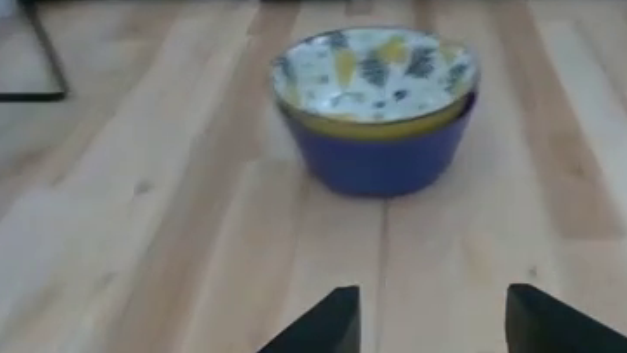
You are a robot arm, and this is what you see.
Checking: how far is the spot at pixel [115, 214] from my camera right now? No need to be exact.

34 cm

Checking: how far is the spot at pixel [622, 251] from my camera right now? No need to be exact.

27 cm

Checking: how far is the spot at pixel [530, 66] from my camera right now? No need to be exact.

44 cm

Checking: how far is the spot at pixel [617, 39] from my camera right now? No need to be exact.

47 cm

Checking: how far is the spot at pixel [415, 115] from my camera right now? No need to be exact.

29 cm

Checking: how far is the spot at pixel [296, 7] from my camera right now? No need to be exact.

58 cm

